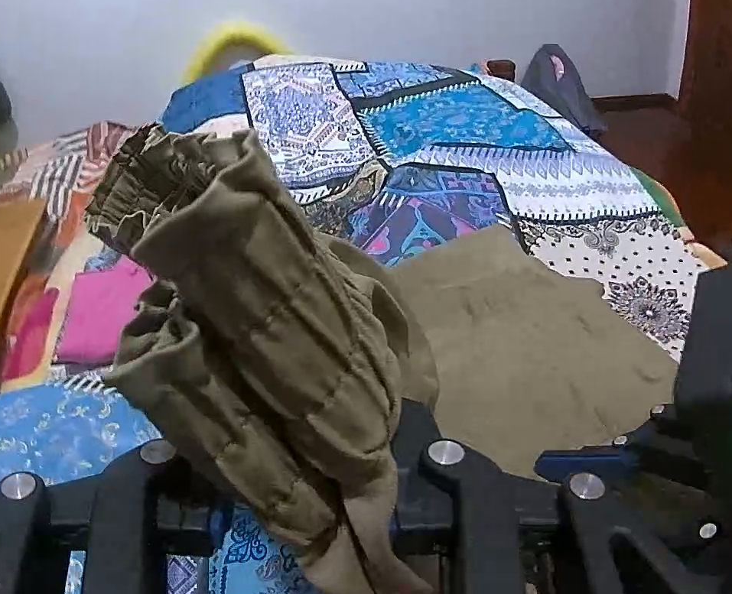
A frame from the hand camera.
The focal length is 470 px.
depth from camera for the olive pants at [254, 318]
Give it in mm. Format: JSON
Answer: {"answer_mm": 74}
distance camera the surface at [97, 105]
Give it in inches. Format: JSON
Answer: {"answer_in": 54.3}
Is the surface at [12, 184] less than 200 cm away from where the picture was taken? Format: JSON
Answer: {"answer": true}
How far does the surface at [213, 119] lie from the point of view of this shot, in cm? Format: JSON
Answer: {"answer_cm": 70.8}
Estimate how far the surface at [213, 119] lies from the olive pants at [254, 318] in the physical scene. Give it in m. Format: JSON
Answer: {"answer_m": 0.738}
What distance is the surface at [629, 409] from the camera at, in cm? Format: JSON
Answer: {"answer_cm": 22.8}
